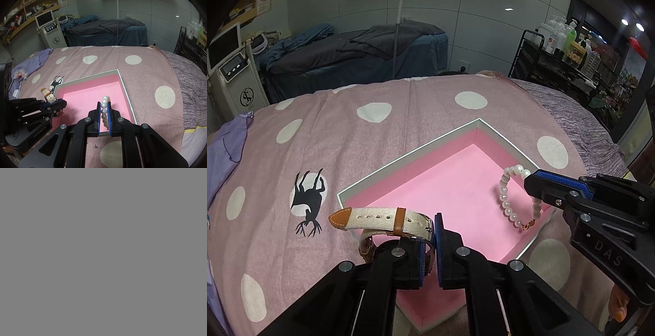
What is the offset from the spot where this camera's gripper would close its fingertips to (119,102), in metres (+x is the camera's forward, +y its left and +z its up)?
(0.068, -0.040, -0.013)

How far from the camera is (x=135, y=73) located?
247mm

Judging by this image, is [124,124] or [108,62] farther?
[108,62]

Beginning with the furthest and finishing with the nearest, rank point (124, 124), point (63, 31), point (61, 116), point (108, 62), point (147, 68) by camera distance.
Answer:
1. point (63, 31)
2. point (108, 62)
3. point (147, 68)
4. point (61, 116)
5. point (124, 124)

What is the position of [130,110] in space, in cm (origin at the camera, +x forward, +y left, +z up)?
(15.0, -5.5, -5.5)

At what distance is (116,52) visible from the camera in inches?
14.26

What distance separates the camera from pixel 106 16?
4.042 ft

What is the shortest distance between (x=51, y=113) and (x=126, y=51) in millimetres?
382

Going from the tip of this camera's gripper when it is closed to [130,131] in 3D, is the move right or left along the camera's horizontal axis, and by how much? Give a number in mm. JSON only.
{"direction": "right", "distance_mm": 24}

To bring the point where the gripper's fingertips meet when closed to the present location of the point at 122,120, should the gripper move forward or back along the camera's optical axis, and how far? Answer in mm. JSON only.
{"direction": "back", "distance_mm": 54}

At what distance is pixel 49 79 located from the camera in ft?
1.02

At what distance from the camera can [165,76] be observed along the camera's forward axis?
20.1 cm

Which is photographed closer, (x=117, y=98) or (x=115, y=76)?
(x=117, y=98)

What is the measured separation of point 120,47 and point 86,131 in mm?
420

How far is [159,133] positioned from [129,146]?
145mm

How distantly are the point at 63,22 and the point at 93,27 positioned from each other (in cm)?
140.6

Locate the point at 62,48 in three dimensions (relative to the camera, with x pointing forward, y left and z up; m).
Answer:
(0.525, 0.324, 0.275)

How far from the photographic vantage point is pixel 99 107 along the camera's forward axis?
10.6 cm

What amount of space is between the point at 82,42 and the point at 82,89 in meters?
1.19

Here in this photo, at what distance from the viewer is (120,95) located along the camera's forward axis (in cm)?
21.1

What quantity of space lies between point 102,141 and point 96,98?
119 millimetres

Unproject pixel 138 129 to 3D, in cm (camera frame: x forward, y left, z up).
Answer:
(6.6, -3.7, -4.8)

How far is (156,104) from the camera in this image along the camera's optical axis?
6.49 inches

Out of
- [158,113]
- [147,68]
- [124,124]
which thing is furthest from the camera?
[147,68]

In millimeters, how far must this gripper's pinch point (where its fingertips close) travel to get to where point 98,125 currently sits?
56

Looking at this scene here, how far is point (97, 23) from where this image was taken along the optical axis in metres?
1.07

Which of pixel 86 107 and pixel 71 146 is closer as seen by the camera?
pixel 71 146
